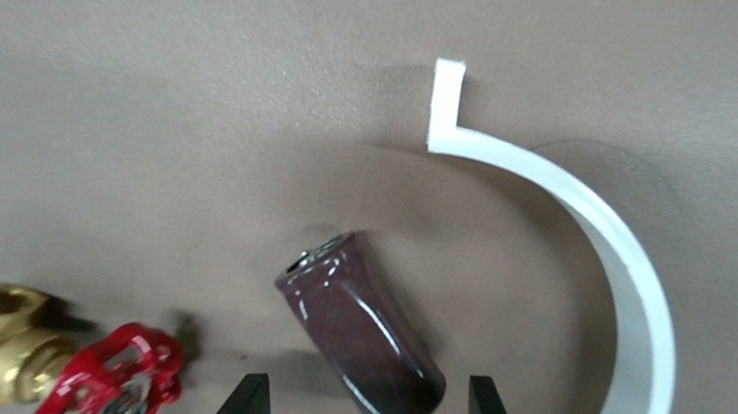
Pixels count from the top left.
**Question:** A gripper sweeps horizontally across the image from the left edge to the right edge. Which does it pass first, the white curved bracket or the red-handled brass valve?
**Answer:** the red-handled brass valve

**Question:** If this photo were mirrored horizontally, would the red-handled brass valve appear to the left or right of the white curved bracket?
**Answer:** right

